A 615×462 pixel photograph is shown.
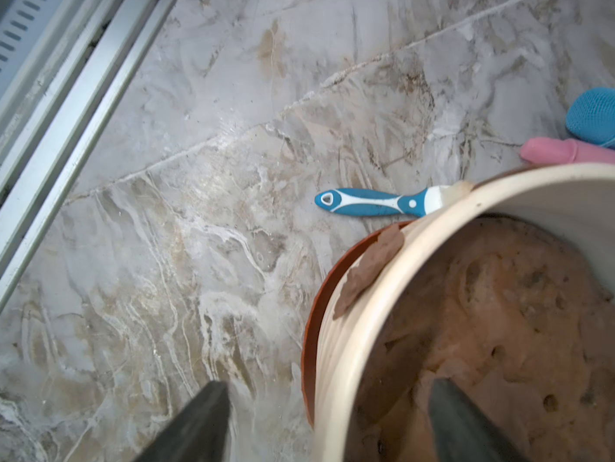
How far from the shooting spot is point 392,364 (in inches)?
5.85

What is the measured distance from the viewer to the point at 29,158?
0.928ft

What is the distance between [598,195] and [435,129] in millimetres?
188

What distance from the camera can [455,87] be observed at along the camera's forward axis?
11.18 inches

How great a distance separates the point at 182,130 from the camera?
0.283m

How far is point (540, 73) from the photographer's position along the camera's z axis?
0.285m

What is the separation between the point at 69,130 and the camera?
0.935 feet

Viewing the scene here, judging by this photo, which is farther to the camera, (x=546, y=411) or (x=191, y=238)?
(x=191, y=238)

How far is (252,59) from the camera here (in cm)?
29.1

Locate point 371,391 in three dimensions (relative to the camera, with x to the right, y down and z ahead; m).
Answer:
(0.033, 0.077, 0.149)

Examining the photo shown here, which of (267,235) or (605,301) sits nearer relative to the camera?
(605,301)

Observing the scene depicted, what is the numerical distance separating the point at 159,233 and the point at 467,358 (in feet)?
0.834

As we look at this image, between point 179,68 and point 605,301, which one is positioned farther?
point 179,68

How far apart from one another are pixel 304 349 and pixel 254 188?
13.9cm

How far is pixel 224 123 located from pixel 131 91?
9.2cm

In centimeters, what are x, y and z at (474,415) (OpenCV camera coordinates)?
(4.3, 4.4, 7.2)

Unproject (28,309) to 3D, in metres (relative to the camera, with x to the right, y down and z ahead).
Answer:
(-0.233, 0.061, 0.267)

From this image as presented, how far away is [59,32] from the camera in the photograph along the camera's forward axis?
0.295 metres

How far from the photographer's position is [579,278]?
0.155 m

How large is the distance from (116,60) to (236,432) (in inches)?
13.14

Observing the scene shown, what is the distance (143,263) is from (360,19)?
11.94 inches
